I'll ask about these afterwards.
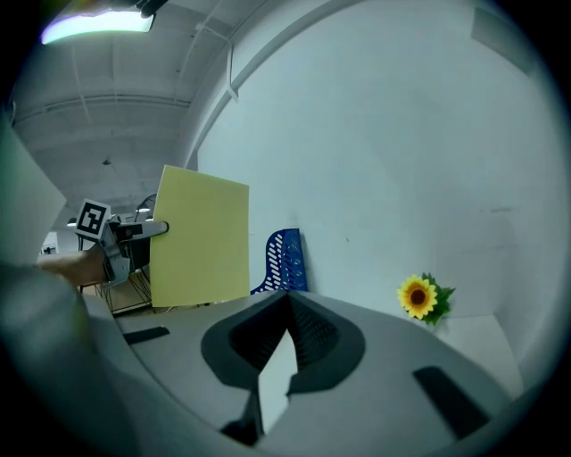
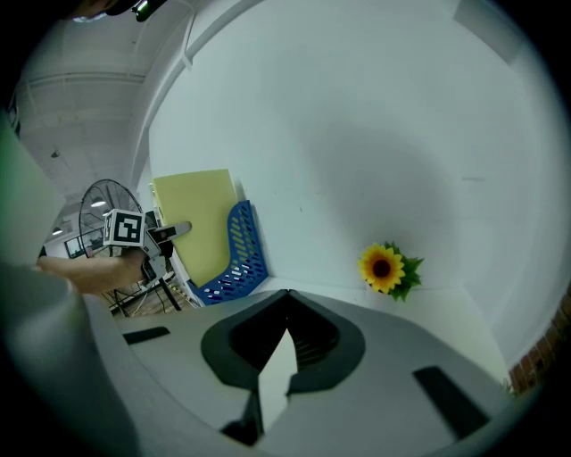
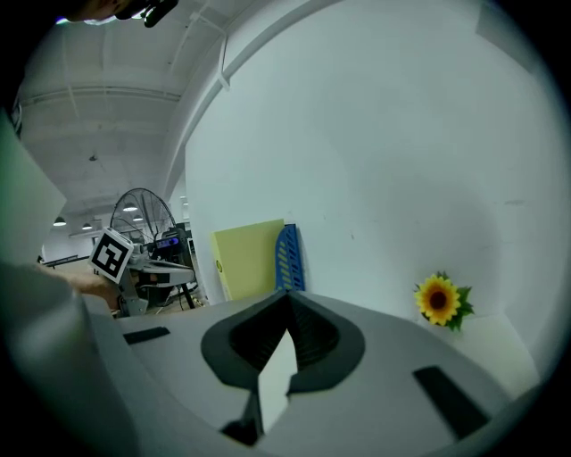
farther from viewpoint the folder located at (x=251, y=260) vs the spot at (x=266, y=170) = the spot at (x=266, y=170)
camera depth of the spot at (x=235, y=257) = 30.4 centimetres
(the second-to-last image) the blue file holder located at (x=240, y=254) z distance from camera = 40.6 centimetres
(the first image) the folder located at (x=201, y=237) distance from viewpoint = 27.5 centimetres
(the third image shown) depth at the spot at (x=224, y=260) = 28.6 centimetres
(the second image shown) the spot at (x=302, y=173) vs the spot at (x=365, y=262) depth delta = 9.9 centimetres
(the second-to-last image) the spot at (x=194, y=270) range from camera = 30.4 centimetres
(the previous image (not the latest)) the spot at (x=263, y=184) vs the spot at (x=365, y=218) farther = the spot at (x=263, y=184)
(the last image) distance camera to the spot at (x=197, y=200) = 102.1 centimetres
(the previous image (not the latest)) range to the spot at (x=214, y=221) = 35.8 centimetres
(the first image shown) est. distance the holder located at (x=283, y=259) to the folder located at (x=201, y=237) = 26.3 centimetres
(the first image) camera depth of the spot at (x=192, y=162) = 159.7 centimetres
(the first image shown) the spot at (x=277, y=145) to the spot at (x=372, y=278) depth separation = 18.1 centimetres
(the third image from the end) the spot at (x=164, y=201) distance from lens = 23.3 centimetres
